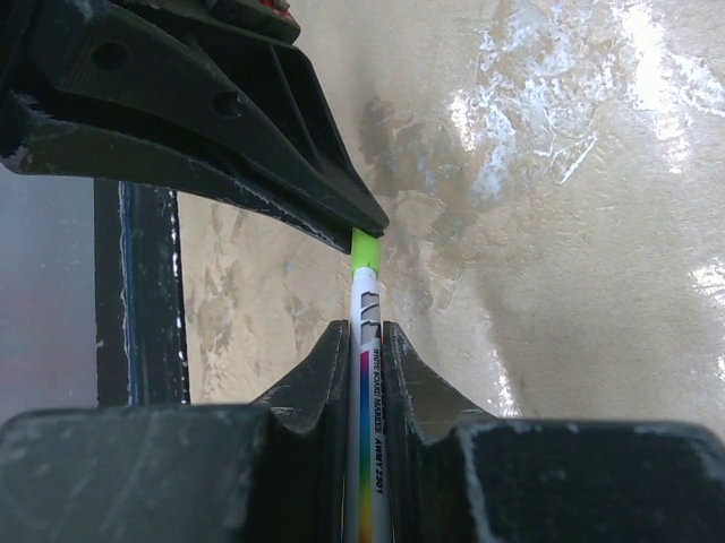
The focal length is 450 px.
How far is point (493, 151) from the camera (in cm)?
21.1
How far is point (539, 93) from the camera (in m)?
0.200
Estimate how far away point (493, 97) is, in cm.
21.2
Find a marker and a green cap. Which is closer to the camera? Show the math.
Marker: at (366, 481), depth ≈ 9.8 cm
Green cap: at (366, 248), depth ≈ 17.3 cm
Depths: 9.8 < 17.3
Answer: marker
